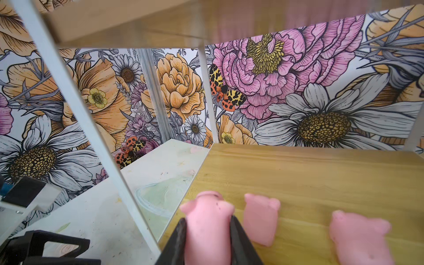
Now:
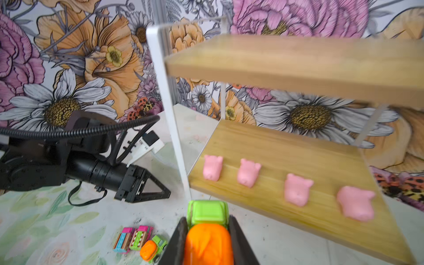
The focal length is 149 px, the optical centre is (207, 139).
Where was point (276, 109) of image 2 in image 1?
[280, 126]
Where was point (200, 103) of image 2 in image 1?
[194, 135]
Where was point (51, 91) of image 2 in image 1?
[19, 141]
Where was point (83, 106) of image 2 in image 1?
[60, 154]
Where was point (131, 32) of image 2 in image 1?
[115, 74]
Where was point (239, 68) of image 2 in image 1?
out of view
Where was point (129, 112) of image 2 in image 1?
[116, 154]
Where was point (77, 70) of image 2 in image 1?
[53, 115]
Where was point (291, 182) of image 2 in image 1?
[345, 228]
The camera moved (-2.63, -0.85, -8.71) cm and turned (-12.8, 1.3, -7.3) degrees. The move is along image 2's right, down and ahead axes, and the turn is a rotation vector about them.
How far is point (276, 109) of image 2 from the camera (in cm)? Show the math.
Match in image 1: (280, 126)
Lens distortion: small
With the camera's turn undone = (280, 126) rotated by (12.8, -1.3, 7.3) degrees = (282, 101)
Shift in y = 101 - 109 = -8 px, too small to triangulate
Depth ~ 50.6 cm
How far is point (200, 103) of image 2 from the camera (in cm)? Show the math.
Match in image 1: (194, 135)
Lens distortion: small
With the camera's turn undone = (194, 135) rotated by (12.8, -1.3, 7.3) degrees = (193, 99)
Shift in x = 193 - 200 = -7 px, too small to triangulate
Depth ~ 74.7 cm
